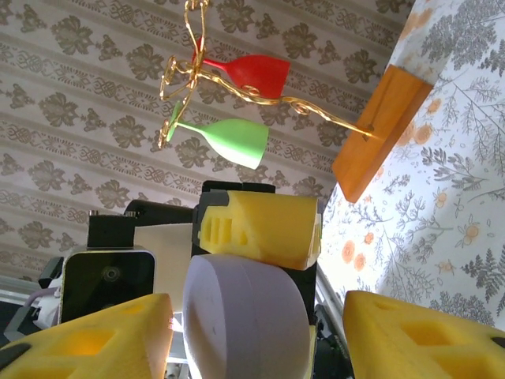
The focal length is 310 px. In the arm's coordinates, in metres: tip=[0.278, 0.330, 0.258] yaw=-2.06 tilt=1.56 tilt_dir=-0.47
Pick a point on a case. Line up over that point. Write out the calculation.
Case: at (248, 319)
Going straight down, the gripper lands at: (258, 306)
Gap right in the image ≈ 0.011 m, ignoring height (the point only appears left of the landing spot because of the viewpoint)
Gap up in the image ≈ -0.016 m
Image right, in the arm's axes = (cos(yaw), sin(yaw)) = (cos(-2.06), sin(-2.06)) = (-0.470, -0.883)
Image up, in the arm's axes = (-sin(yaw), cos(yaw)) = (0.883, -0.470)
Move = gap right × image right + gap up × image up = 0.011 × (-0.470, -0.883) + (-0.016) × (0.883, -0.470) = (-0.019, -0.002) m
Goal = tip + move = (0.278, 0.330) + (-0.019, -0.002) = (0.259, 0.328) m
Length of the move = √((-0.019)² + (-0.002)²) = 0.019 m
Lined up to begin with (within 0.02 m)? 0.019 < 0.02, so yes
